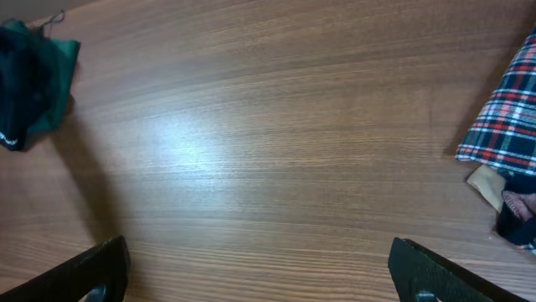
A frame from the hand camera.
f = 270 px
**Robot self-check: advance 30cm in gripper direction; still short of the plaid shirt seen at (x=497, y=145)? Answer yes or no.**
no

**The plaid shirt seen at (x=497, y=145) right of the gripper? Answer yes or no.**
yes

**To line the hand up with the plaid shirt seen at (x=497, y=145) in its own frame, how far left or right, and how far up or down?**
26.1cm to the right; 5.0cm down

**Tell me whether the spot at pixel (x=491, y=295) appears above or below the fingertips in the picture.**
below

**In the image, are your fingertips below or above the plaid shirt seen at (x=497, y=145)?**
below

